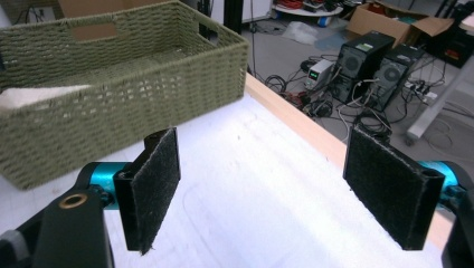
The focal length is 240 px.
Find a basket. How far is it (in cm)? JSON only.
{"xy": [163, 75], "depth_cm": 35.0}
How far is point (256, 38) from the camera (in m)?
2.31
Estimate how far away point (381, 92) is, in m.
1.49
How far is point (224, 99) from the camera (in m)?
0.46
